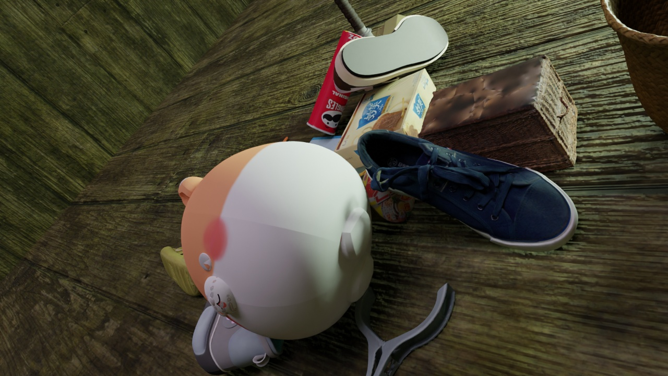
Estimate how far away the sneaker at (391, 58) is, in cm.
102.7
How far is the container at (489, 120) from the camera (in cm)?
68.3
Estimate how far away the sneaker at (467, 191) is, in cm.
59.8
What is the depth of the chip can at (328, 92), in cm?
107.4
